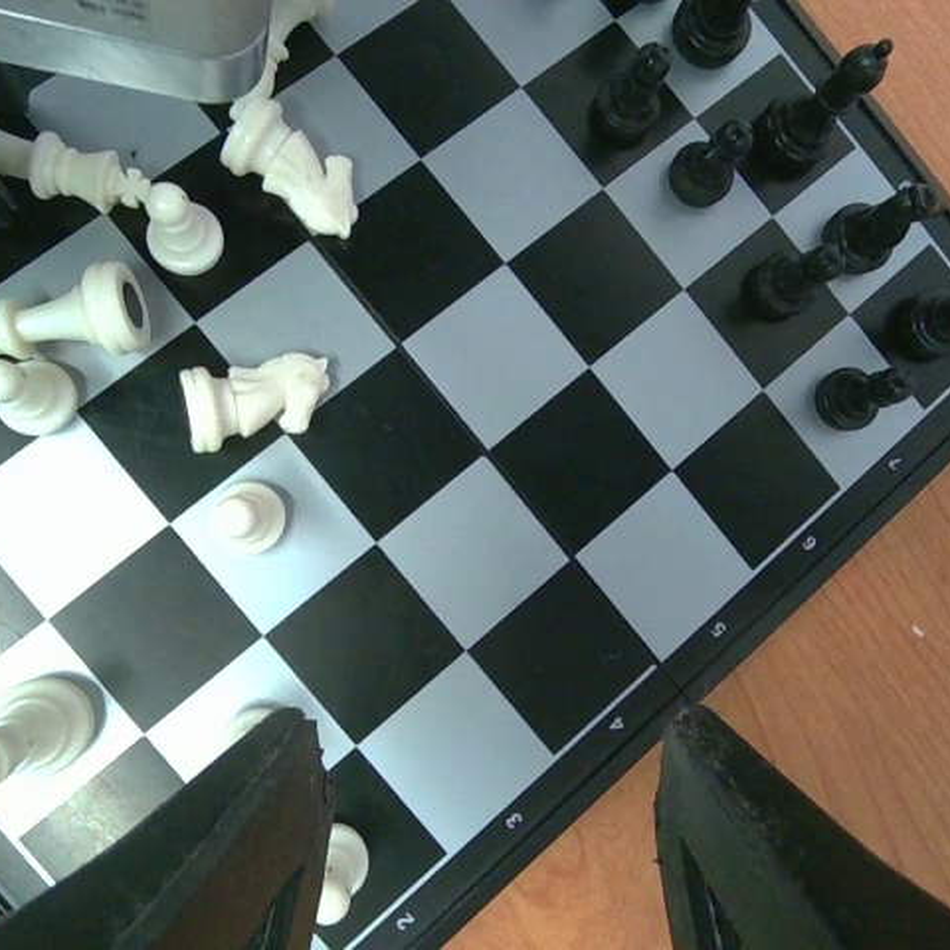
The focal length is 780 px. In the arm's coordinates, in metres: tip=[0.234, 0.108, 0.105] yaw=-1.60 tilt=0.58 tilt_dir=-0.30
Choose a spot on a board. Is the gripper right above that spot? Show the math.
Board: at (569, 485)
Where the gripper would land: (433, 661)
Offset right in the picture ≈ 0.031 m
Offset up in the picture ≈ 0.040 m
Picture right, in the arm's axes = (cos(yaw), sin(yaw)) = (cos(-1.60), sin(-1.60)) = (-0.029, -1.000)
Picture up, in the arm's axes = (-sin(yaw), cos(yaw)) = (1.000, -0.029)
Move = offset right × picture right + offset up × picture up = 0.031 × (-0.029, -1.000) + 0.040 × (1.000, -0.029) = (0.039, -0.032) m
New position = tip + move = (0.234, 0.108) + (0.039, -0.032) = (0.273, 0.076) m
Length of the move = √(0.039² + (-0.032)²) = 0.050 m
Lined up (within 0.02 m)? 0.050 ≥ 0.02, so no
